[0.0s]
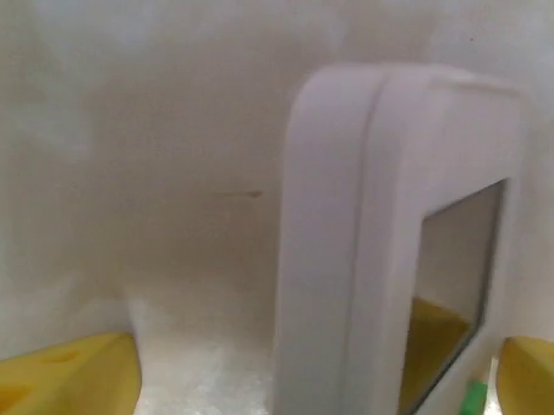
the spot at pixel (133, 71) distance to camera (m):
0.083
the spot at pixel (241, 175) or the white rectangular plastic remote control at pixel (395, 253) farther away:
spot at pixel (241, 175)
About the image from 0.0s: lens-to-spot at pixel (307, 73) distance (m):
0.083
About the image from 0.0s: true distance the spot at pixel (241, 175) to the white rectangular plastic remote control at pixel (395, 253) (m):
0.040
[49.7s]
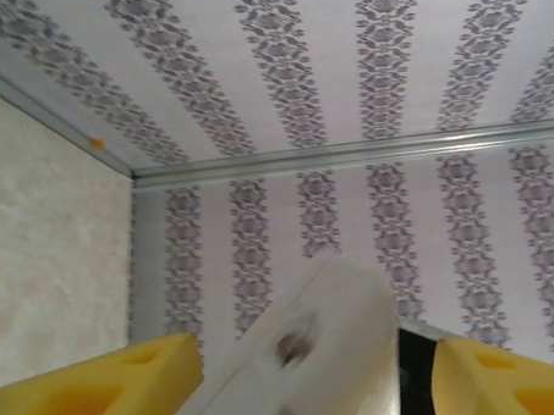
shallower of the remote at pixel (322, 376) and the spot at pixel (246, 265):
remote at pixel (322, 376)
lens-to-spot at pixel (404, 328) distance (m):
0.205
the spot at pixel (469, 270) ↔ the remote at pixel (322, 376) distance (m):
0.835
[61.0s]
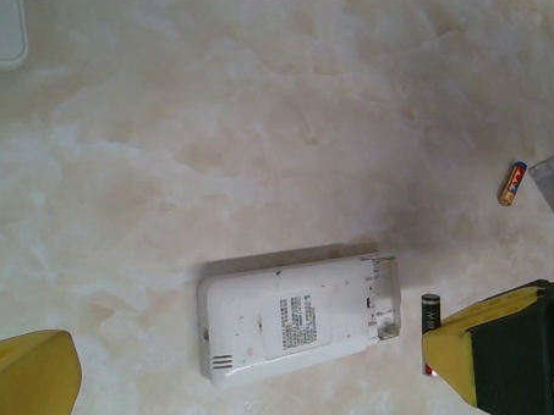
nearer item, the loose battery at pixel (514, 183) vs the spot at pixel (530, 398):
spot at pixel (530, 398)
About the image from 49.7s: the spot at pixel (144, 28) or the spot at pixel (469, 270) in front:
spot at pixel (144, 28)
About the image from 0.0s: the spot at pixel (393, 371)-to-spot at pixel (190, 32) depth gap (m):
0.021
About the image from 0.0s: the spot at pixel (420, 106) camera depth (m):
0.053
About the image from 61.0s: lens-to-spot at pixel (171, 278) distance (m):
0.238
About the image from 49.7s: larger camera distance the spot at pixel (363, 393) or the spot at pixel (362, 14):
spot at pixel (362, 14)
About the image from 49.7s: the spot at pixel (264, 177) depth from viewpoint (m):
0.952
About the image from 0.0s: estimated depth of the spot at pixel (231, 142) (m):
0.086
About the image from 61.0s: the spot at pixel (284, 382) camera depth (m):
0.267
